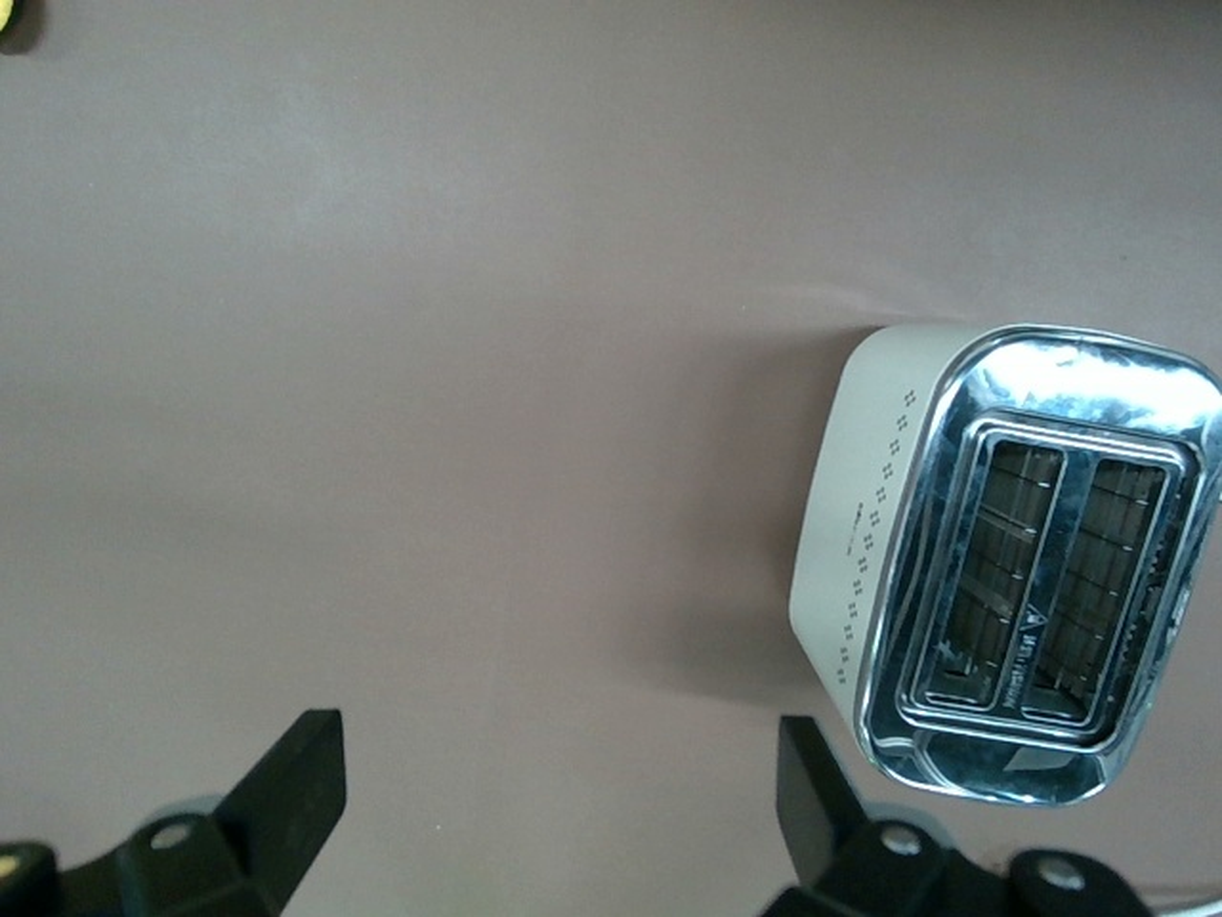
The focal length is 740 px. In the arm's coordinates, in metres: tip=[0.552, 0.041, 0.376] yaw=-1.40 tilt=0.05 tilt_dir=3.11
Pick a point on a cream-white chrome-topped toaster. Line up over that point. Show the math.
Cream-white chrome-topped toaster: at (1016, 488)
Going straight down, the gripper lands at: (600, 461)
Error right in the image ~ 0.218 m
Error up in the image ~ 0.007 m (measured parallel to the ground, though from here the point appears below the landing spot)
Image right, in the arm's axes = (cos(yaw), sin(yaw)) = (cos(-1.40), sin(-1.40)) = (0.170, -0.985)
Image up, in the arm's axes = (-sin(yaw), cos(yaw)) = (0.985, 0.170)
Move = error right * image right + error up * image up = 0.218 * (0.170, -0.985) + 0.007 * (0.985, 0.170) = (0.044, -0.214) m
New position = tip + move = (0.552, 0.041) + (0.044, -0.214) = (0.596, -0.173) m
Length of the move = sqrt(0.044**2 + (-0.214)**2) = 0.218 m
Lined up already (within 0.02 m)? 0.218 >= 0.02, so no
